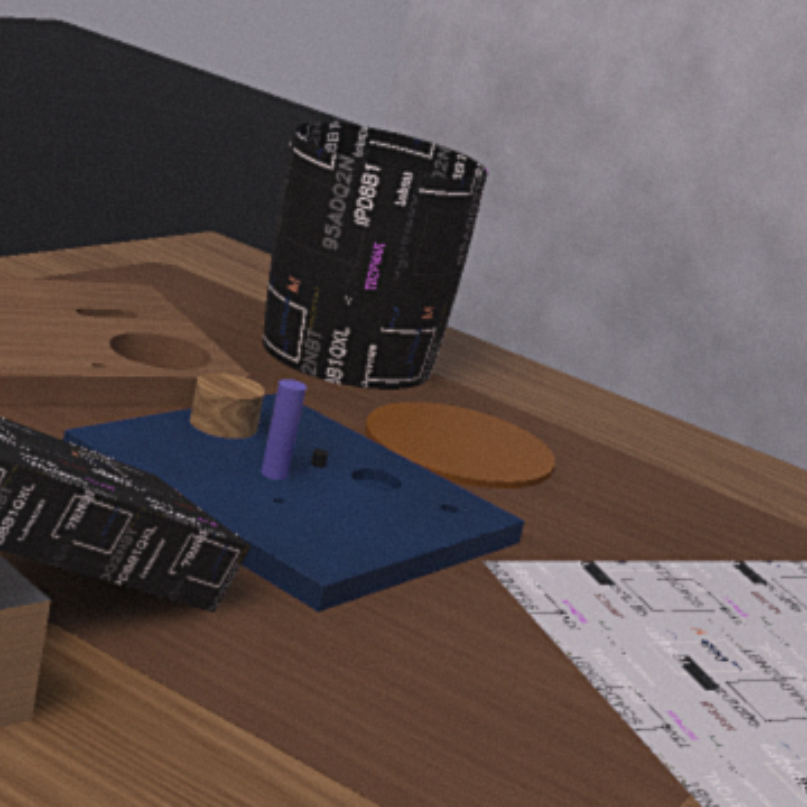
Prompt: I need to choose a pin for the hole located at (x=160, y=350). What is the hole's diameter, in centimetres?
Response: 5 cm

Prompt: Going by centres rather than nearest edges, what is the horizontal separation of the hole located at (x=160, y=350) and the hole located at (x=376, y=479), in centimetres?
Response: 15 cm

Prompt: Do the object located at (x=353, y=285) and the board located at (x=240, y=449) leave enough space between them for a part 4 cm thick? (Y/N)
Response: Y

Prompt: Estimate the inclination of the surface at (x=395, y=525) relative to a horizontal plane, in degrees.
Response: 0°

